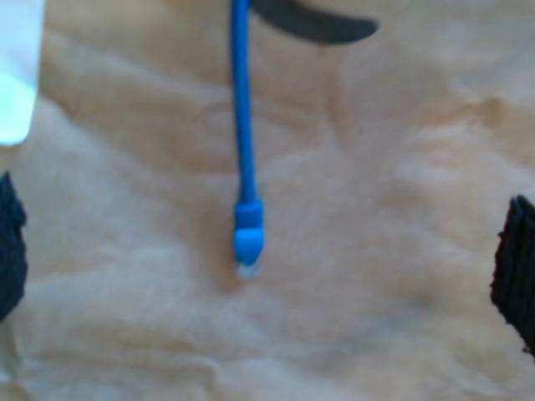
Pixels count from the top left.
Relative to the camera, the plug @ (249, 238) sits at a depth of 240 mm.
